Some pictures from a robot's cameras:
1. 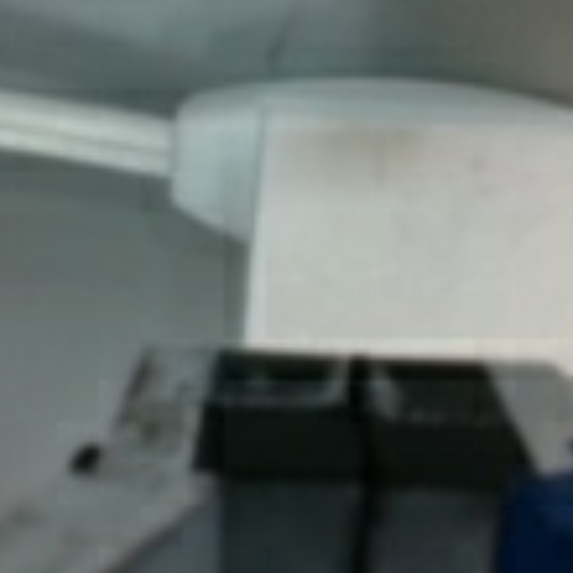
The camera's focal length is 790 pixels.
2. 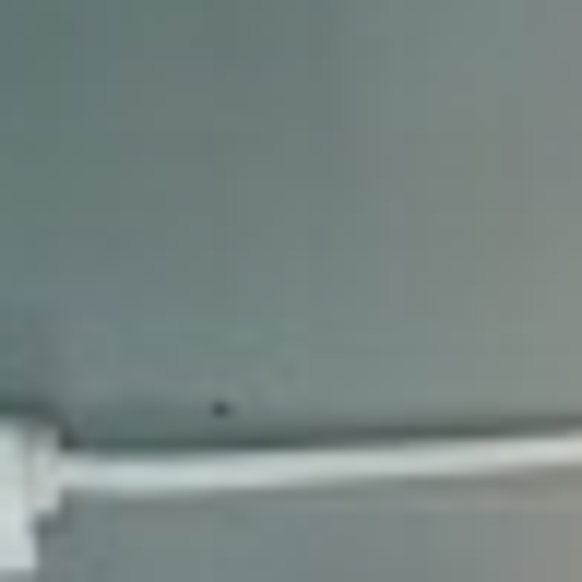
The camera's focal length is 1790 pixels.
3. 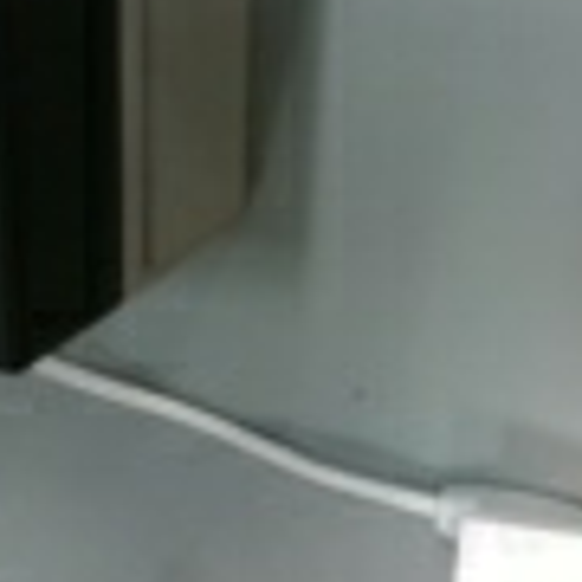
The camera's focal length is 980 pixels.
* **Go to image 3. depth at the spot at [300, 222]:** 0.304 m.
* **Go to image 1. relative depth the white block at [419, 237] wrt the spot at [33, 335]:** -0.042 m.
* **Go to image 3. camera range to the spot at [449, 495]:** 0.305 m.
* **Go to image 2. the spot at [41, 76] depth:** 0.322 m.
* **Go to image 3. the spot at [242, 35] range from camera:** 0.278 m.
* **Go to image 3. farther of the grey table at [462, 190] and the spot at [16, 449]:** The spot at [16, 449].
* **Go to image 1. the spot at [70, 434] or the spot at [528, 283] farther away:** The spot at [70, 434].
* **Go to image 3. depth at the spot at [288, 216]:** 0.305 m.
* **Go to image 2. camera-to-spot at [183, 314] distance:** 0.338 m.
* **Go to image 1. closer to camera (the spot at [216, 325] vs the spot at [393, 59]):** The spot at [393, 59].
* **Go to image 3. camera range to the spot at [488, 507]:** 0.290 m.
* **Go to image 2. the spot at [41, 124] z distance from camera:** 0.325 m.
